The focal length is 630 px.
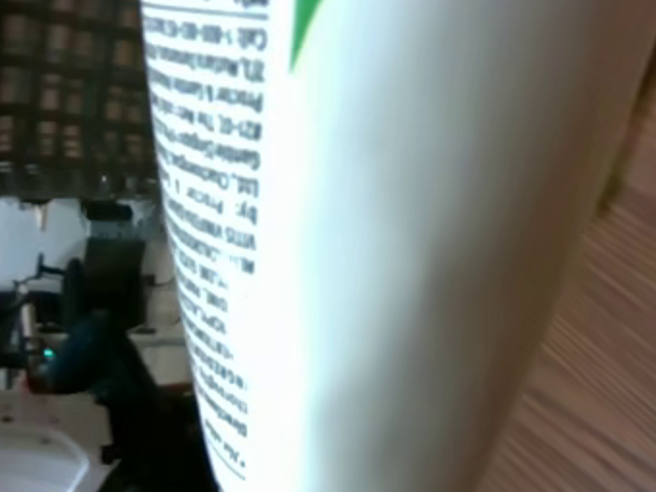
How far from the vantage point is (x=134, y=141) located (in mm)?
521

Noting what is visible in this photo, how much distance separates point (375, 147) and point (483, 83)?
0.42 inches

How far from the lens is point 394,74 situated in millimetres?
54

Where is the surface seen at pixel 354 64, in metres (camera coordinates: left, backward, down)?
(-0.002, -0.054, -0.015)

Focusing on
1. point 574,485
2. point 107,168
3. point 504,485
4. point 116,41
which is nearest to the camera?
point 574,485

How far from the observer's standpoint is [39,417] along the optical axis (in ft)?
1.31

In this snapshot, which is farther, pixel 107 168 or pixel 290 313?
pixel 107 168

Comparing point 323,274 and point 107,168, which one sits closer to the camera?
point 323,274

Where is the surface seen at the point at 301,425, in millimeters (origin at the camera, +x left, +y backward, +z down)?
(3, -64, 18)

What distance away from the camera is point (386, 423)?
0.208 feet

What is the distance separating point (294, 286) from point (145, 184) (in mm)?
510

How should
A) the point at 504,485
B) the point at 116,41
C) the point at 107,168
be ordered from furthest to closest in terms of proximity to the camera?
the point at 107,168 > the point at 116,41 > the point at 504,485

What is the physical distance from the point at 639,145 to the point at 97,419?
370 millimetres

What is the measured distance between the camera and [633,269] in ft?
0.91

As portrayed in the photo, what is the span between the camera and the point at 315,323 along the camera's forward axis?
6.1cm

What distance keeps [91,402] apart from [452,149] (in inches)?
17.22

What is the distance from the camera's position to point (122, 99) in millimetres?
500

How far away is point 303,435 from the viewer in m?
0.06

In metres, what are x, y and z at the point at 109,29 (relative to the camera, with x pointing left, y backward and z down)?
(0.163, -0.470, -0.160)

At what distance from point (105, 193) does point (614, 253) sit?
0.41 m

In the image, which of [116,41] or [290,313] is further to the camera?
[116,41]

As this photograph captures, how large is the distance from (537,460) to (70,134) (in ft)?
1.34

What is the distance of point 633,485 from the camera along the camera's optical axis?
0.27 m
